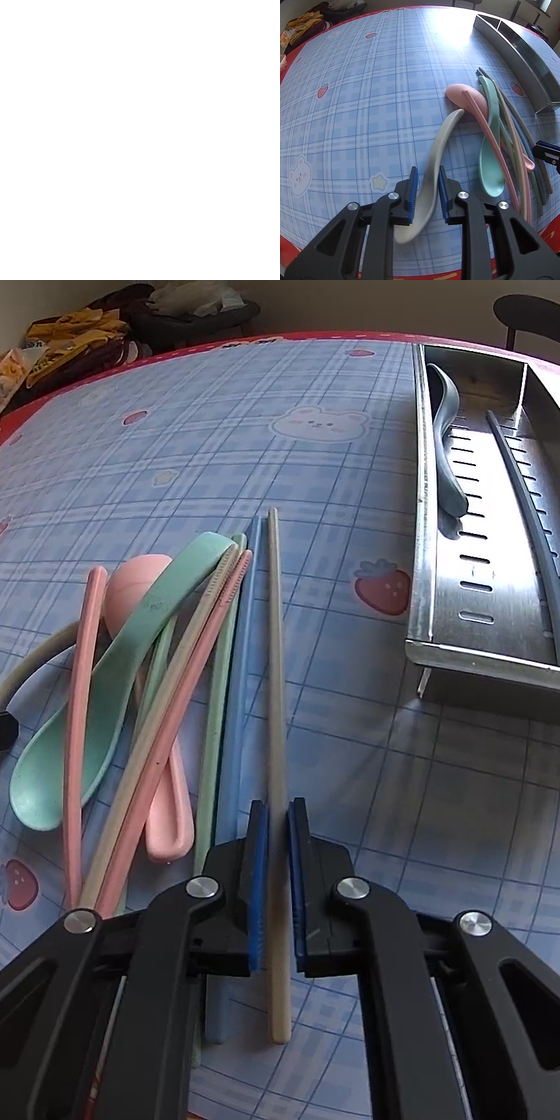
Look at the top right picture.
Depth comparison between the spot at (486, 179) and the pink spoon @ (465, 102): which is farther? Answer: the pink spoon @ (465, 102)
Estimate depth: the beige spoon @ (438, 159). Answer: 4.6in
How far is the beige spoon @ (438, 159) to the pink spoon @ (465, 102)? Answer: 2.8in
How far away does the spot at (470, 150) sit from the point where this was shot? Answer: 5.5in
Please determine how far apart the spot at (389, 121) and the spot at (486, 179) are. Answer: 4.8in
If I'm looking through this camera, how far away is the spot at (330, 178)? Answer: 5.1in
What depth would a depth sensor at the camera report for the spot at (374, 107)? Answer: 6.2in
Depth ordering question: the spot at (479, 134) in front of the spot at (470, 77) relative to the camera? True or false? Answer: true
